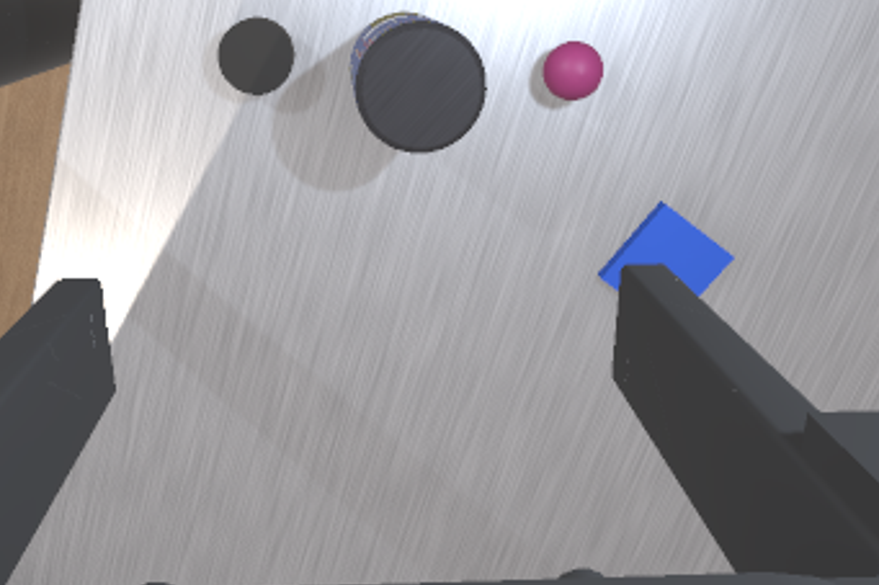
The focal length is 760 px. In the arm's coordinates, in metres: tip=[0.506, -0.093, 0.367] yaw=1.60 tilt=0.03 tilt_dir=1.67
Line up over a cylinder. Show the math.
Cylinder: pixel (256, 55)
Going straight down, the gripper lands at: (337, 68)
Offset right in the picture: about -0.053 m
Offset up in the picture: about 0.013 m
Picture right, in the arm's axes = (cos(yaw), sin(yaw)) = (cos(1.60), sin(1.60)) = (-0.029, 1.000)
Picture up, in the arm's axes = (-sin(yaw), cos(yaw)) = (-1.000, -0.029)
Move = offset right * picture right + offset up * picture up = -0.053 * (-0.029, 1.000) + 0.013 * (-1.000, -0.029) = (-0.011, -0.053) m
New position = tip + move = (0.506, -0.093) + (-0.011, -0.053) = (0.495, -0.146) m
Length of the move = sqrt((-0.011)^2 + (-0.053)^2) = 0.054 m
Lined up before moving (within 0.02 m)? 0.054 >= 0.02, so no
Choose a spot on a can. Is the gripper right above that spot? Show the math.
Can: pixel (416, 81)
Going straight down, the gripper lands at: (337, 68)
Offset right in the picture: about 0.042 m
Offset up in the picture: about 0.005 m
Picture right, in the arm's axes = (cos(yaw), sin(yaw)) = (cos(1.60), sin(1.60)) = (-0.029, 1.000)
Picture up, in the arm's axes = (-sin(yaw), cos(yaw)) = (-1.000, -0.029)
Move = offset right * picture right + offset up * picture up = 0.042 * (-0.029, 1.000) + 0.005 * (-1.000, -0.029) = (-0.006, 0.042) m
New position = tip + move = (0.506, -0.093) + (-0.006, 0.042) = (0.500, -0.051) m
Length of the move = sqrt((-0.006)^2 + 0.042^2) = 0.042 m
Lined up (within 0.02 m)? 0.042 >= 0.02, so no
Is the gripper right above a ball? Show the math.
Ball: pixel (573, 70)
Going straight down, the gripper lands at: (337, 68)
Offset right in the picture: about 0.153 m
Offset up in the picture: about -0.001 m
Picture right, in the arm's axes = (cos(yaw), sin(yaw)) = (cos(1.60), sin(1.60)) = (-0.029, 1.000)
Picture up, in the arm's axes = (-sin(yaw), cos(yaw)) = (-1.000, -0.029)
Move = offset right * picture right + offset up * picture up = 0.153 * (-0.029, 1.000) + (-0.001) * (-1.000, -0.029) = (-0.003, 0.153) m
New position = tip + move = (0.506, -0.093) + (-0.003, 0.153) = (0.503, 0.060) m
Length of the move = sqrt((-0.003)^2 + 0.153^2) = 0.153 m
Lined up (within 0.02 m)? 0.153 >= 0.02, so no
